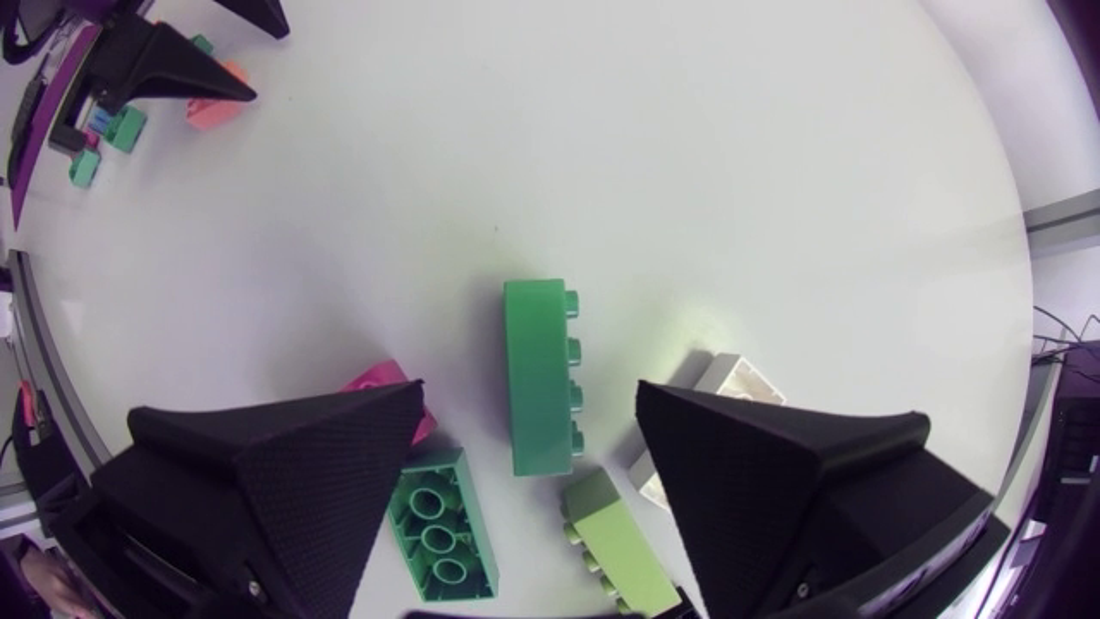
| the long green brick observed depth | 4.6 inches |
| the long green brick measured width | 0.8 inches |
